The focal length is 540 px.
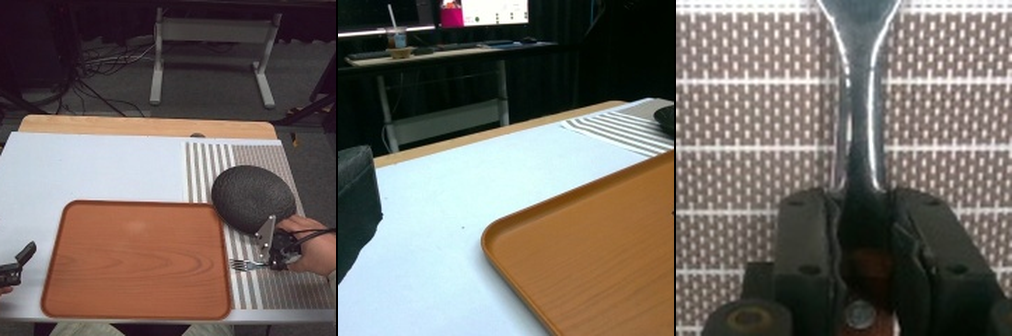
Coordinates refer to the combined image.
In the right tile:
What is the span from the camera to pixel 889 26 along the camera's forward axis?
98mm

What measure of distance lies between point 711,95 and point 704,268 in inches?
1.39

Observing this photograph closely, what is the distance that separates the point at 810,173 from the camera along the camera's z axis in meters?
0.101

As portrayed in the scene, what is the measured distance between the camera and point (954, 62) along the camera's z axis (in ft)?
0.338

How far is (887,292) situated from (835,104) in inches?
1.46

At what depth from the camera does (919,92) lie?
104mm

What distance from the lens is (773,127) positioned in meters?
0.103

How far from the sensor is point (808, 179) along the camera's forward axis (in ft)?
0.327

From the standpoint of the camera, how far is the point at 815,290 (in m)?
0.072

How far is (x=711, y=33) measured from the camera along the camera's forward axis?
9.9cm

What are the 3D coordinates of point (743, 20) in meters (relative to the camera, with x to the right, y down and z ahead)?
(-0.018, -0.027, 0.099)

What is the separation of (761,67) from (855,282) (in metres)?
0.044

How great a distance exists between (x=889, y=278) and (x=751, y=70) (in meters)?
0.046

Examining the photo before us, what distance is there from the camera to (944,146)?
0.348 feet

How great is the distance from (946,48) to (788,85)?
3.0 centimetres

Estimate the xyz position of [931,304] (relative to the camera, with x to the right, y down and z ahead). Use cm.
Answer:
(1.2, 1.9, 7.2)

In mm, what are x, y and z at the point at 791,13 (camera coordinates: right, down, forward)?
(-10, -28, 99)
